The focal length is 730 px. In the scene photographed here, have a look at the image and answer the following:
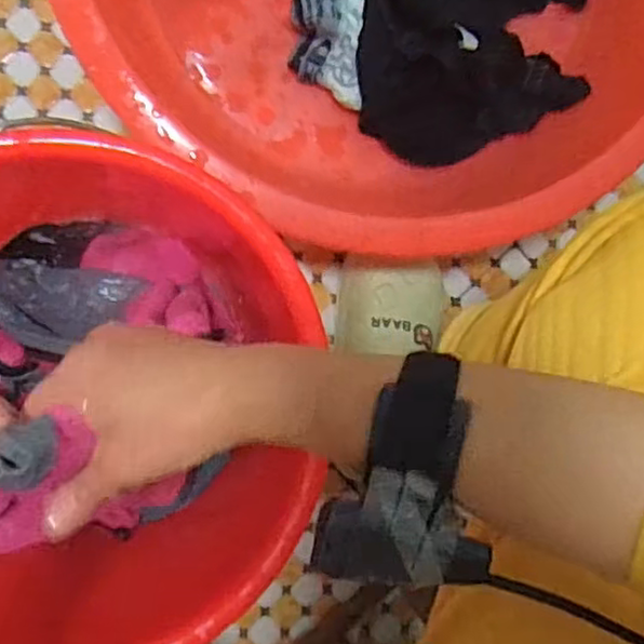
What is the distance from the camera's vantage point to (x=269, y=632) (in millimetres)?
740

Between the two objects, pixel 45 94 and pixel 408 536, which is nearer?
pixel 408 536

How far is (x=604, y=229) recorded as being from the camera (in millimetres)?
369

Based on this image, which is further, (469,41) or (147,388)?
(469,41)

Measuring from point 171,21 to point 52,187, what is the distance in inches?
8.30

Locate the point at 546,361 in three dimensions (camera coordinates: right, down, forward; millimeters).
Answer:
(112, 19, 374)

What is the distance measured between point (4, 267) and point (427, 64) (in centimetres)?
41.3

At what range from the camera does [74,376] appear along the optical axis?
0.32 meters

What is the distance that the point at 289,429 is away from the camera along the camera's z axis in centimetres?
30.4

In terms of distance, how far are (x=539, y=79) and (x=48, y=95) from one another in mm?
483

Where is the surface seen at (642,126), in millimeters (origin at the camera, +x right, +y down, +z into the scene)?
(268, -165, 623)

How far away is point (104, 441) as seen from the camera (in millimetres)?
314

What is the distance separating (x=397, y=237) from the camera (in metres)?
0.58

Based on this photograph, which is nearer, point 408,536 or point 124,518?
point 408,536

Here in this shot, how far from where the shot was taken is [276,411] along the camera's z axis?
30.5 cm

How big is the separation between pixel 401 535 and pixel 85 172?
43.9cm

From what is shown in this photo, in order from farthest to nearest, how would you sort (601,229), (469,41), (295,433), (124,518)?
(469,41) > (124,518) > (601,229) > (295,433)

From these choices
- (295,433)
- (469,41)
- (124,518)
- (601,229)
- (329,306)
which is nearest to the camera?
(295,433)

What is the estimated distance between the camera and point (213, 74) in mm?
689

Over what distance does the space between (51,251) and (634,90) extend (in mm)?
534

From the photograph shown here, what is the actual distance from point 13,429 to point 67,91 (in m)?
0.48

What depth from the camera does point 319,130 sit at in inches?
28.04

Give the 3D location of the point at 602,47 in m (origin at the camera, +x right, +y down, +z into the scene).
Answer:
(0.273, -0.269, 0.716)
